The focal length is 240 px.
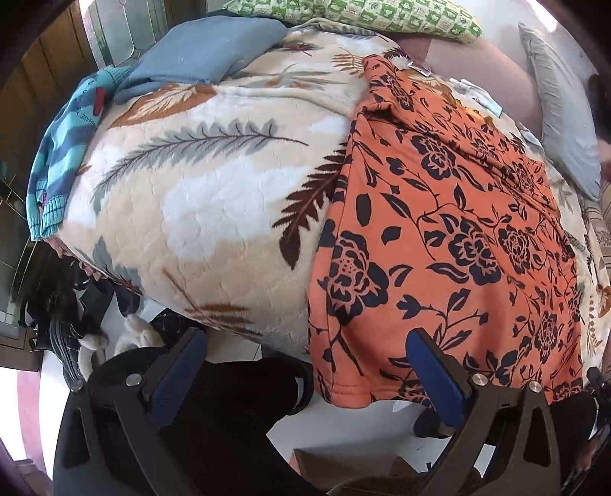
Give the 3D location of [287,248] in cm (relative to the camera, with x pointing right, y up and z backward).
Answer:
(-1.3, 1.0, -17.8)

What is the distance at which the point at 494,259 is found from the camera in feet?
0.56

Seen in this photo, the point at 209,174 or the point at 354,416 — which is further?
the point at 354,416

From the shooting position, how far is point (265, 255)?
0.578 feet

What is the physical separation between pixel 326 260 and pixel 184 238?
11.6cm

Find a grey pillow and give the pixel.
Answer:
(561, 107)

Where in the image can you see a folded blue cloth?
(206,50)

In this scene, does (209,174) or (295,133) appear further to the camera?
(295,133)

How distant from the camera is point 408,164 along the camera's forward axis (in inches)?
8.47

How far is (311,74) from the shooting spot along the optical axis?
0.939 ft

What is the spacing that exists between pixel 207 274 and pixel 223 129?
0.515 feet

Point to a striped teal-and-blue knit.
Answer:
[61, 152]

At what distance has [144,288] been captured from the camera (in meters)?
0.19

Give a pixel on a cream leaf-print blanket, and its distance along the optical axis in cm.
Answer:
(214, 183), 18.9 cm

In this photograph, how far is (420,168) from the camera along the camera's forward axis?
215 mm

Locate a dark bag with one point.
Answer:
(76,316)

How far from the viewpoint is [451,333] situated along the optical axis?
6.66 inches

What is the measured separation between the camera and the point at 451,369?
0.232 feet

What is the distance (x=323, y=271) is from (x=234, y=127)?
18.4 cm

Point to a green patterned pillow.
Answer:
[354, 15]

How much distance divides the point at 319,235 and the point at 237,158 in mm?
109

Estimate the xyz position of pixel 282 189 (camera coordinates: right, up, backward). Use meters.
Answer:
(-0.019, 0.062, -0.192)
